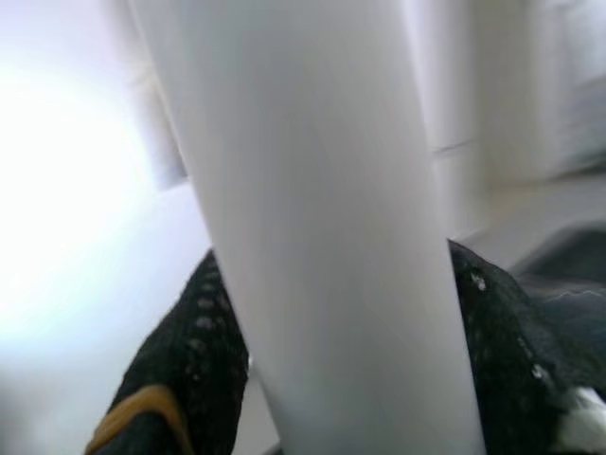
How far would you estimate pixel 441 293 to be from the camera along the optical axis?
0.201 feet

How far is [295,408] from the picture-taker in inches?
2.39

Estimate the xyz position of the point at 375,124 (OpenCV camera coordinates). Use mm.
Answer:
(10, -14, 55)

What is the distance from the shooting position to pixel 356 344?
0.186ft

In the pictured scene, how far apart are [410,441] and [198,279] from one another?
4.6cm

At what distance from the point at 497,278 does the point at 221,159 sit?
0.171 feet

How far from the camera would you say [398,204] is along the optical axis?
0.06 metres

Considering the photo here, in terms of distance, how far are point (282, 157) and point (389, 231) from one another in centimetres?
1.9

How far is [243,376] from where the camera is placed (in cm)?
7.1

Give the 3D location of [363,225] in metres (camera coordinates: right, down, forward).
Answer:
(0.008, 0.001, 0.056)

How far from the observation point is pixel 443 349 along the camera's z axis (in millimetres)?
61

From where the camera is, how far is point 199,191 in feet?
0.20

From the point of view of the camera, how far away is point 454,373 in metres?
0.06

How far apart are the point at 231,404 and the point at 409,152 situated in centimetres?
5.2

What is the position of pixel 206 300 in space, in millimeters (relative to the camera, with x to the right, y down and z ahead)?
(-18, 14, 68)

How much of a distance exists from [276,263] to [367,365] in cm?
2.1

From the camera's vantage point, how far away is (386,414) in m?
0.06

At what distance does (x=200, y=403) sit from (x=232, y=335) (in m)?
0.01
